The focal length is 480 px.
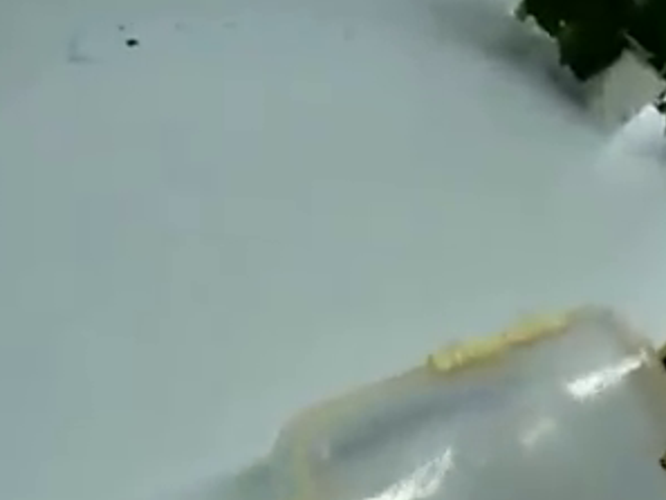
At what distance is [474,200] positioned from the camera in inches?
13.07

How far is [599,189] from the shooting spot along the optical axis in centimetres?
42.7

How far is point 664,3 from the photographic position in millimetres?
429

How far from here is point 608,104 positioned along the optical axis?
0.527 meters

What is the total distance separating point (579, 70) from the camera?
1.801 feet

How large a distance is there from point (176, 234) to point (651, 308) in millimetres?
360

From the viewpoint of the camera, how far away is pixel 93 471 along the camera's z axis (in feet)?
0.506

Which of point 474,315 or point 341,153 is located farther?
point 341,153

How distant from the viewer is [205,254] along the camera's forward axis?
23.5cm

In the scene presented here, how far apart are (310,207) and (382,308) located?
0.245 feet

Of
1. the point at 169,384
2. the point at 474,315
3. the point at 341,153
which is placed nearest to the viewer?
the point at 169,384

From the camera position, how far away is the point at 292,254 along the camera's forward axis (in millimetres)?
251

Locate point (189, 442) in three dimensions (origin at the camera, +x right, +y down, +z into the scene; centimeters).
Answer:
(-6.0, 7.3, 17.4)

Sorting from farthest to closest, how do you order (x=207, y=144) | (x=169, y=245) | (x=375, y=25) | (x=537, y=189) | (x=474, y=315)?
(x=375, y=25), (x=537, y=189), (x=207, y=144), (x=474, y=315), (x=169, y=245)

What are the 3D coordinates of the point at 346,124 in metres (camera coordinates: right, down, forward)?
(0.007, -0.093, 0.346)

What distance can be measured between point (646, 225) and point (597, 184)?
2.78 inches

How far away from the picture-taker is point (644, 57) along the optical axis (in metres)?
0.482

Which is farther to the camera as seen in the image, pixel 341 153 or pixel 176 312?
pixel 341 153

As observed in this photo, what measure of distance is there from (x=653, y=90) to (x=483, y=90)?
0.245 m

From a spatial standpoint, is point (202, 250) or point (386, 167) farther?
point (386, 167)

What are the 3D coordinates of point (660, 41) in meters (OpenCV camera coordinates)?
(0.382, -0.291, 0.454)

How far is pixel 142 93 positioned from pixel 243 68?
3.38 inches

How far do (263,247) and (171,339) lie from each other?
0.232 feet
